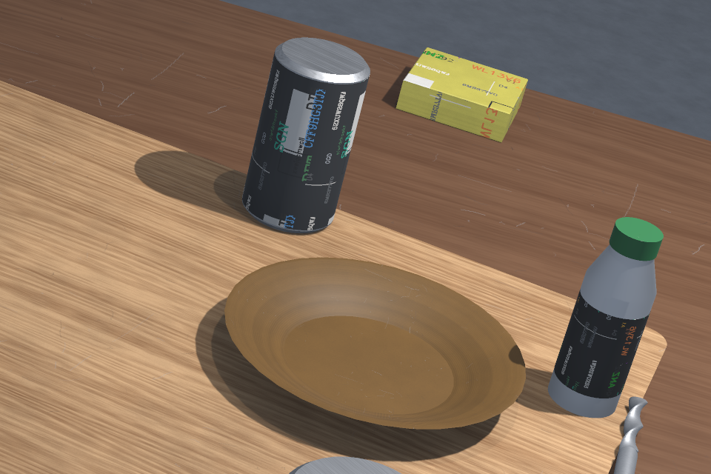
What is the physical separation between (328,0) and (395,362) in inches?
126.50

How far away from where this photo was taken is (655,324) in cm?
126.2

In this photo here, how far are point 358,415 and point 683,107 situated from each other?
3.263 meters

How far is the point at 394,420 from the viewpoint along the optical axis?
105.7 cm

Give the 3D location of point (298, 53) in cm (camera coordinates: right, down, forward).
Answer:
(-3.8, -12.3, 121.7)

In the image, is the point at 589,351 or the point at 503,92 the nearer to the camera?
the point at 589,351

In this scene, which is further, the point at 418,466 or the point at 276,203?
the point at 276,203

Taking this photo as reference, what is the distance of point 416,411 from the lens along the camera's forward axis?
1.085m

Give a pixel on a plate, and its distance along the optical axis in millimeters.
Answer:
(375, 343), 1143 millimeters

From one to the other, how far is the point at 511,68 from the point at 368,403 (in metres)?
3.137

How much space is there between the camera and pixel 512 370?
1.119 m

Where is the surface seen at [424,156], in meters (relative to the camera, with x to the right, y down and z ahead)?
(0.054, -0.063, 1.417)

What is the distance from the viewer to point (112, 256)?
1.171 m

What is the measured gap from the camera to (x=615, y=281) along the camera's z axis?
1.091 metres

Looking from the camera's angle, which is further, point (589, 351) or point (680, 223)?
point (680, 223)

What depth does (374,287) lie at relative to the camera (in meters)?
1.183

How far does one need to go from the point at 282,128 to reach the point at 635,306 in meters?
0.276

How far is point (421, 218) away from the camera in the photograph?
1323 mm

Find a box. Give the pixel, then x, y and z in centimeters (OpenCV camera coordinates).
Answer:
(462,94), at (8.7, -11.6, 147.3)
